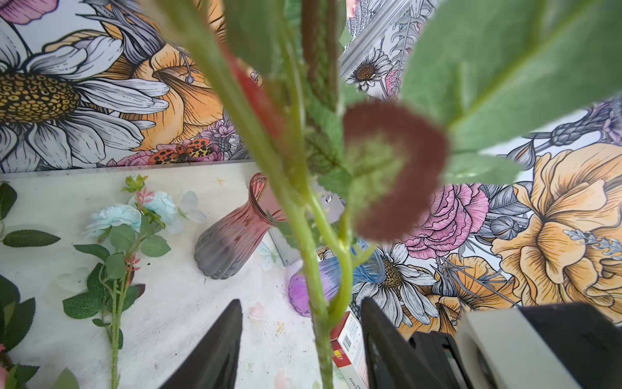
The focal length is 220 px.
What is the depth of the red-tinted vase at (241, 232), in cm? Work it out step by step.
True size ≈ 8.0 cm
Opposite edges: (224, 216), (257, 247)
Size in pixels = √((257 − 224)² + (247 − 216)²) = 45 px
Distance = focal length × true size ÷ size in pixels = 220 × 8.0 ÷ 45 = 39.1 cm
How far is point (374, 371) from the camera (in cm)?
8.5
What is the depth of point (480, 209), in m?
0.53
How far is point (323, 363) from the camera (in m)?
0.11
